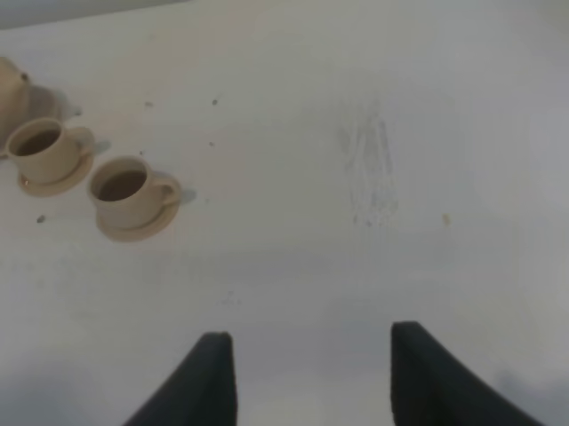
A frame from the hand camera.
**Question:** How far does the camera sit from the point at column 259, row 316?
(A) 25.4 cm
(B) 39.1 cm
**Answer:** B

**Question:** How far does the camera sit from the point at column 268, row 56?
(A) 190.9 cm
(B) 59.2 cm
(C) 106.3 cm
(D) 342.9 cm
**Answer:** B

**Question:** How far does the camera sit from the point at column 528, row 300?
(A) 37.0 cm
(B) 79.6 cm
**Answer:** A

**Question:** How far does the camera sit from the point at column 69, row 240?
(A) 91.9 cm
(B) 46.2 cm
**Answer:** B

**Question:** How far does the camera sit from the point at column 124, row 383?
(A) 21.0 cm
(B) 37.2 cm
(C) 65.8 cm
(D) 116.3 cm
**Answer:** B

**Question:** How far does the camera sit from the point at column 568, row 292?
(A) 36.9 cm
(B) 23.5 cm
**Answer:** A

